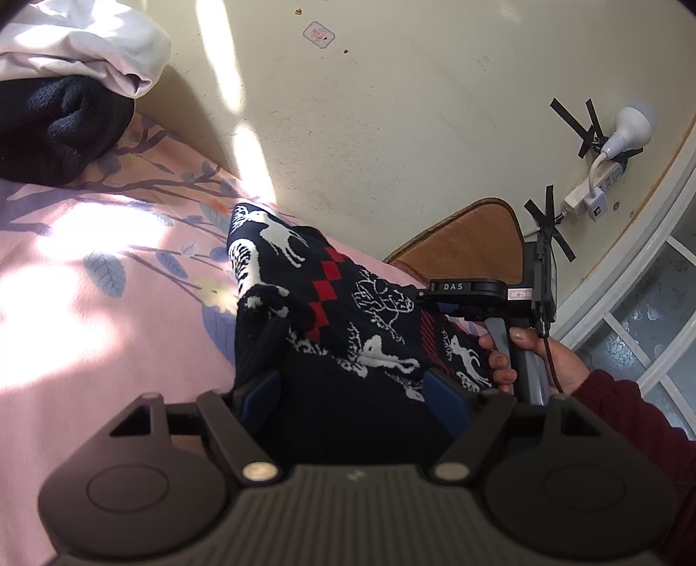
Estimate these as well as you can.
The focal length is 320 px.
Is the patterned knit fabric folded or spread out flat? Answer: It is folded over and bunched up rather than spread out flat.
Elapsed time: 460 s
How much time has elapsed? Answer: 460 seconds
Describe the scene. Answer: A dark knit item with white animal figures and red diamonds lies on a pink sheet printed with leaves and branches, in front of a pale wall. A hand in a dark red sleeve holds a grey and black device at the right, near a window with frosted panes. Patches of sunlight fall on the sheet and the wall, and a white bulb is plugged in on the wall.
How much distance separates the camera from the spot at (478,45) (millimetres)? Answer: 306 millimeters.
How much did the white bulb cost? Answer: The photo can't show what the bulb cost, so I can't tell.
